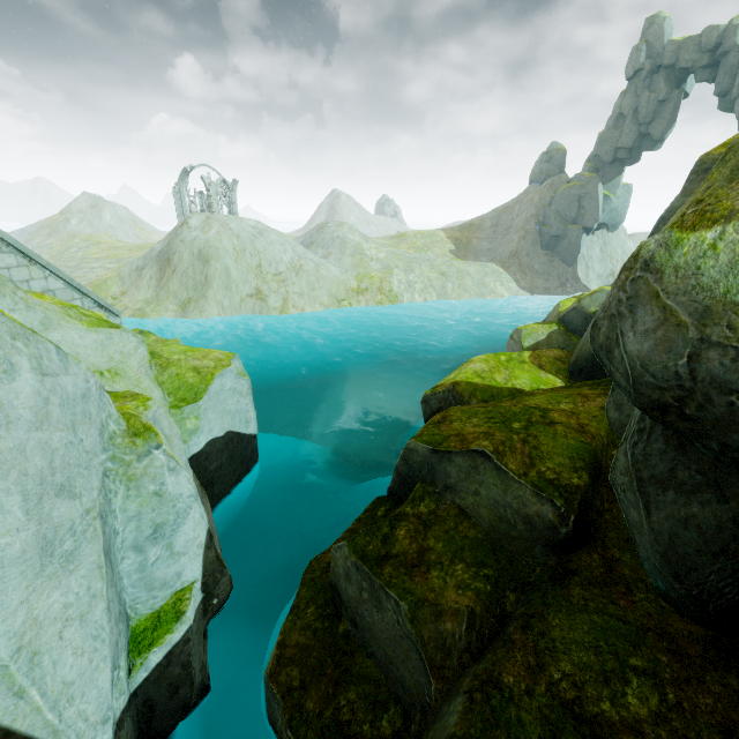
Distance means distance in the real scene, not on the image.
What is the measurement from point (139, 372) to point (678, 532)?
11.7m

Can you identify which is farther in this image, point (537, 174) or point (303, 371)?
point (537, 174)

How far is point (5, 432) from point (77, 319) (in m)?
7.21

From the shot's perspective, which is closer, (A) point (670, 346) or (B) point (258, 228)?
(A) point (670, 346)

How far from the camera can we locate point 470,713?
14.7 ft

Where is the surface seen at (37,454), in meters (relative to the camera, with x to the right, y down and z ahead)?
(-3.69, 0.94, 4.11)

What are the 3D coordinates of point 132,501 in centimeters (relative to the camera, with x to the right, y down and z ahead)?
(-362, 202, 564)

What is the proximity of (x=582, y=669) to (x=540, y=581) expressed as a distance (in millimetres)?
1292

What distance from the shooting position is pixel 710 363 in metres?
2.41

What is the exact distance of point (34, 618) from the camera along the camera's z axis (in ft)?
12.9

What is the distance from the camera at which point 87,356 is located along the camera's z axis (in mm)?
9312

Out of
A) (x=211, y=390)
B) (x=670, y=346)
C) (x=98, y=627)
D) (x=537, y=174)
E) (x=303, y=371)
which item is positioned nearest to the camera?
(x=670, y=346)

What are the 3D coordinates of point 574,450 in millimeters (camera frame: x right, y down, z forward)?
(3859, 1533, 6957)

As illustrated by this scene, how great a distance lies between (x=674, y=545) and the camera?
3.99 m

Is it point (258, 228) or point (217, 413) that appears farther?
point (258, 228)

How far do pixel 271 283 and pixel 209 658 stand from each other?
31.8 metres

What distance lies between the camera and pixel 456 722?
4473mm

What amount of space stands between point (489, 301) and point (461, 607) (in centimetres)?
4251

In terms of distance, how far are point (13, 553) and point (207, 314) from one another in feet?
107

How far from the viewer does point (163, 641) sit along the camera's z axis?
5.75m

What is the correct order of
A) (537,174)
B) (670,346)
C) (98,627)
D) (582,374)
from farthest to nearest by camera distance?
(537,174) → (582,374) → (98,627) → (670,346)

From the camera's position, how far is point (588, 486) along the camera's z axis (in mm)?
6438

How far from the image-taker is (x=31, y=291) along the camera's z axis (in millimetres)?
10117
